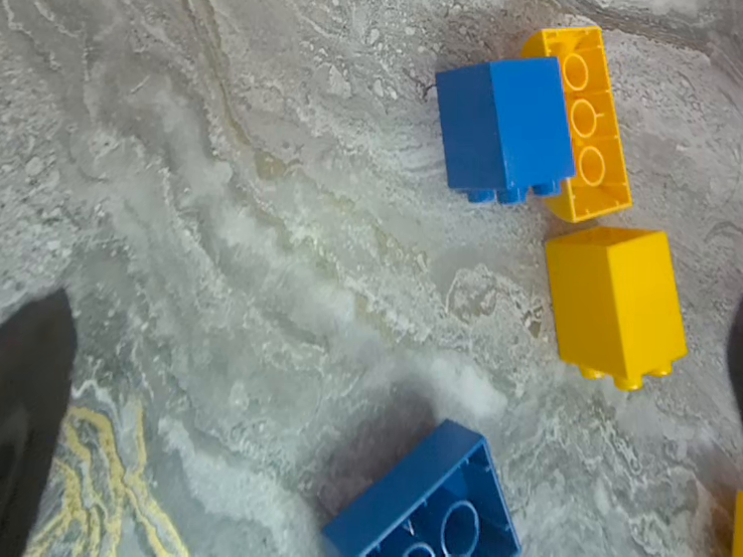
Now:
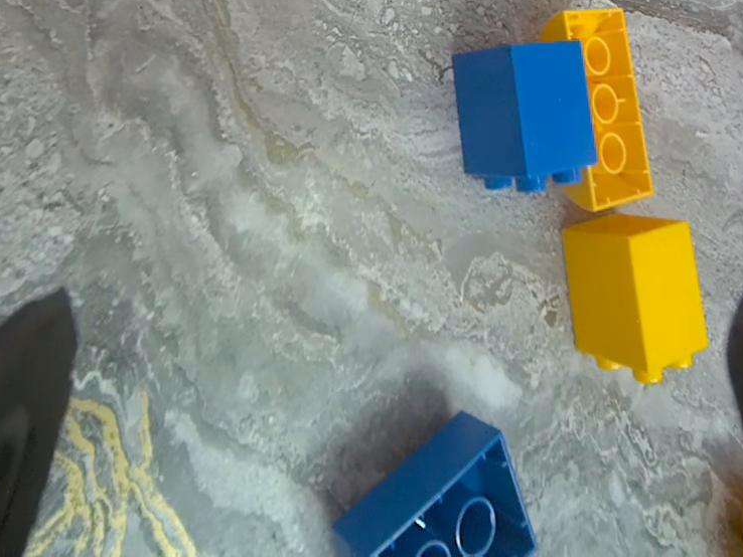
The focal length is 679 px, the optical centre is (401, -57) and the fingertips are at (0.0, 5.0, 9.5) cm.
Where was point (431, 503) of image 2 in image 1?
[416, 507]
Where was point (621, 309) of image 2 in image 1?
[602, 319]
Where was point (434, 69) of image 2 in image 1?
[418, 87]
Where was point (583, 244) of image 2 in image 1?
[564, 255]
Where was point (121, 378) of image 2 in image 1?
[116, 387]
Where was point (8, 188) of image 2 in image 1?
[9, 204]
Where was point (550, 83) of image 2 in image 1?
[529, 99]
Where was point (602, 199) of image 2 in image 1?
[582, 211]
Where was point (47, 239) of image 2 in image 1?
[46, 253]
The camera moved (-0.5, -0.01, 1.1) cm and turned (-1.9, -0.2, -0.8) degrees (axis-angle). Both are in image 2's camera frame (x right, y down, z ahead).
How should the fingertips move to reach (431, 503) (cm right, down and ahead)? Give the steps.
Same point in image 1: (416, 507)
Lens distortion: small
Without the rotation = (416, 507) rotated by (1.9, 0.2, 0.8) degrees = (410, 470)
Parallax in y = 470 − 503 = -33 px
Pixels from centre = 470 − (-57) = 527 px
Depth = (focal length × move down − pixels from centre × move ahead) / parallax = (679 × (-0.01) − 527 × 1.1) / (-33) = (-6.79 − 579.7) / (-33) = -586.49 / (-33) = 17.8 cm
Right of the camera ≈ 0.8 cm
Down from the camera ≈ 13.8 cm
From the fingertips = (right, down, depth) − fingertips = (0.8, 13.8, 17.8) − (0.0, 5.0, 9.5) = (0.8, 8.8, 8.3) cm
Would closing now pinch that exact spot? no
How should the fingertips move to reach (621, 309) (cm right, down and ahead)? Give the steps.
Same point in image 1: (602, 319)
Lens distortion: small
Without the rotation = (602, 319) rotated by (1.9, 0.2, 0.8) degrees = (596, 293)
Parallax in x = 596 − 621 = -25 px
Pixels from centre = 596 − 401 = 195 px
Depth = (focal length × move right − pixels from centre × move ahead) / parallax = (679 × (-0.5) − 195 × 1.1) / (-25) = (-339.5 − 214.5) / (-25) = -554 / (-25) = 22.2 cm
Right of the camera ≈ 7.2 cm
Down from the camera ≈ 11.2 cm
From the fingertips = (right, down, depth) − fingertips = (7.2, 11.2, 22.2) − (0.0, 5.0, 9.5) = (7.2, 6.2, 12.7) cm
Would closing now pinch that exact spot? no
